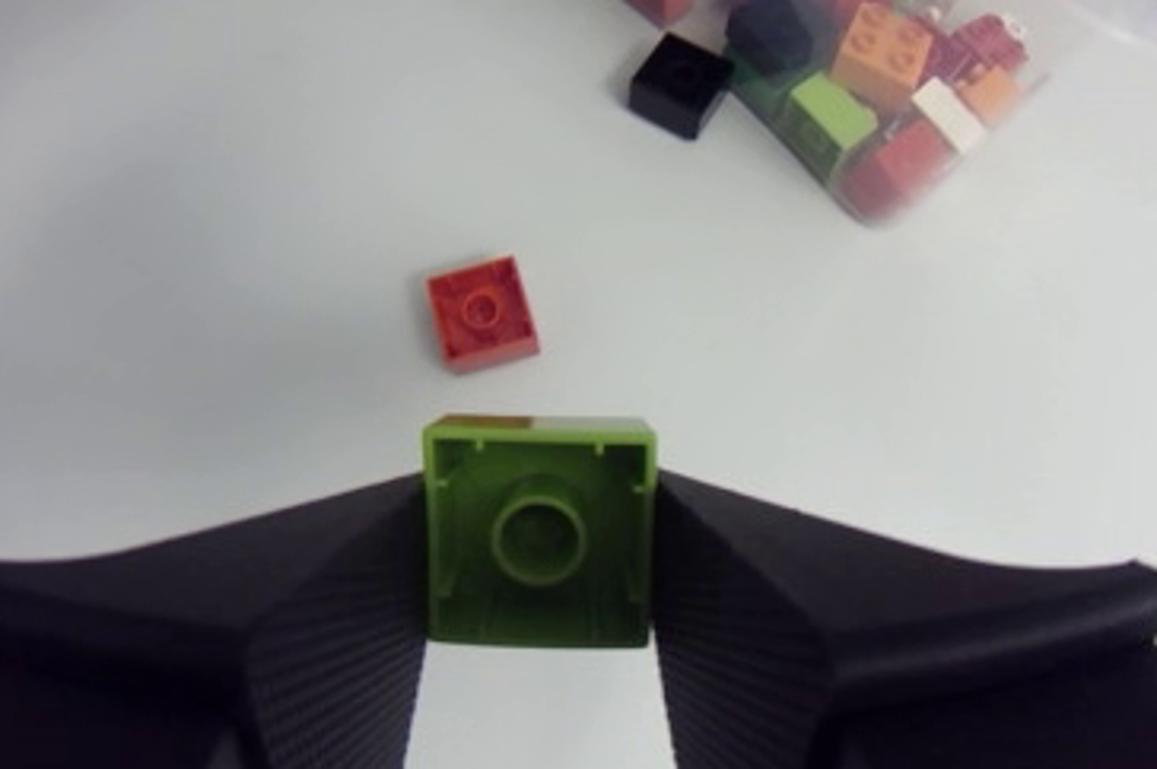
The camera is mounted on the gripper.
I'd like to know the width of the black square duplo brick at pixel <681, 77>. Measure in cm. 3.3
Order the green brick at pixel <538, 481> and the lime-green brick at pixel <828, 122> by distance to the camera: which is closest? green brick
Depth to the black square duplo brick at pixel <681, 77>, please. Measure in cm. 27.7
